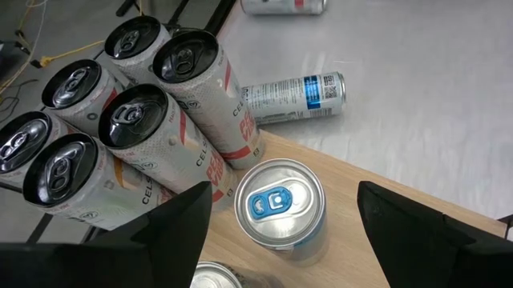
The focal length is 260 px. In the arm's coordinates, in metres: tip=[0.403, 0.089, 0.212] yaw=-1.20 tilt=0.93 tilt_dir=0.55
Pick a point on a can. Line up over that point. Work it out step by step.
Can: at (193, 71)
Going straight down, the gripper lands at: (293, 217)
Error right in the picture: about -0.062 m
Error up in the picture: about 0.105 m
Picture right, in the arm's axes = (cos(yaw), sin(yaw)) = (cos(-1.20), sin(-1.20)) = (0.362, -0.932)
Picture up, in the arm's axes = (-sin(yaw), cos(yaw)) = (0.932, 0.362)
Move = error right * picture right + error up * picture up = -0.062 * (0.362, -0.932) + 0.105 * (0.932, 0.362) = (0.075, 0.096) m
New position = tip + move = (0.403, 0.089) + (0.075, 0.096) = (0.478, 0.185) m
Distance to move = sqrt(0.075^2 + 0.096^2) = 0.122 m
Lined up already (within 0.02 m)? 0.122 >= 0.02, so no
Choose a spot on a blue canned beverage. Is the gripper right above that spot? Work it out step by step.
Blue canned beverage: at (280, 199)
Going straight down, the gripper lands at: (293, 217)
Error right in the picture: about -0.006 m
Error up in the picture: about 0.011 m
Picture right, in the arm's axes = (cos(yaw), sin(yaw)) = (cos(-1.20), sin(-1.20)) = (0.362, -0.932)
Picture up, in the arm's axes = (-sin(yaw), cos(yaw)) = (0.932, 0.362)
Move = error right * picture right + error up * picture up = -0.006 * (0.362, -0.932) + 0.011 * (0.932, 0.362) = (0.008, 0.010) m
New position = tip + move = (0.403, 0.089) + (0.008, 0.010) = (0.411, 0.099) m
Distance to move = sqrt(0.008^2 + 0.010^2) = 0.013 m
Lined up (within 0.02 m)? 0.013 < 0.02, so yes
